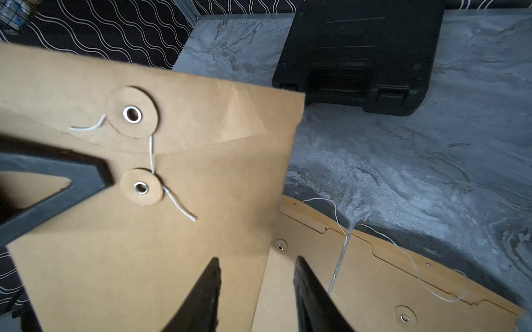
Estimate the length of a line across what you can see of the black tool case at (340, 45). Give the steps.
Actual size ≈ 23.2 cm
Edge pixels: (287, 37), (433, 60)
Apparent size = √((433 − 287)² + (60 − 37)²) = 148 px
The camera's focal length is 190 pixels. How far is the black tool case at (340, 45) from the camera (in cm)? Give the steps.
Depth = focal length × actual size ÷ apparent size = 190 × 23.2 ÷ 148 = 29.8 cm
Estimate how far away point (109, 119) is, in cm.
9.7
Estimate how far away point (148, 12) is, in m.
0.569
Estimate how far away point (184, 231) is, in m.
0.128
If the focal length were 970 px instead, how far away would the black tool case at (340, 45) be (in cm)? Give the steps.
Depth = focal length × actual size ÷ apparent size = 970 × 23.2 ÷ 148 = 152.1 cm
